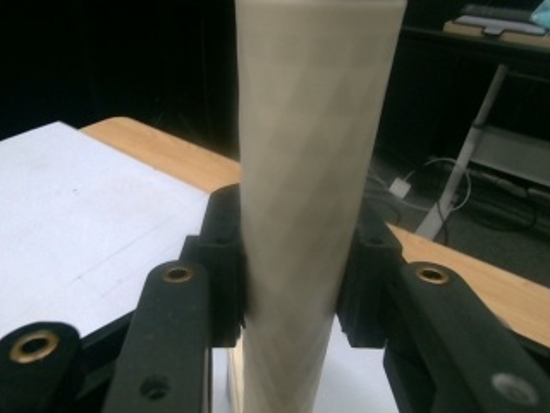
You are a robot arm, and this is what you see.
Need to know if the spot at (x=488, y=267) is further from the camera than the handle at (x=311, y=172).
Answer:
Yes.
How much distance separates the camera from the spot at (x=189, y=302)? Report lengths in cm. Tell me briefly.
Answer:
Measured from the camera, the spot at (x=189, y=302) is 6.3 cm away.
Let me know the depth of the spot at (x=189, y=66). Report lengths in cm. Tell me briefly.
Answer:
In this image, the depth of the spot at (x=189, y=66) is roughly 134.8 cm.
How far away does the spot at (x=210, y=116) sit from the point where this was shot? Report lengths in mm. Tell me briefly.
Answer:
The spot at (x=210, y=116) sits 1450 mm from the camera.
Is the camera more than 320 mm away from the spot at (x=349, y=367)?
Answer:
No.
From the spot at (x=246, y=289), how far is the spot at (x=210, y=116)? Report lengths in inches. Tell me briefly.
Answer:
Measured in 3D, the distance from the spot at (x=246, y=289) to the spot at (x=210, y=116) is 56.5 in.
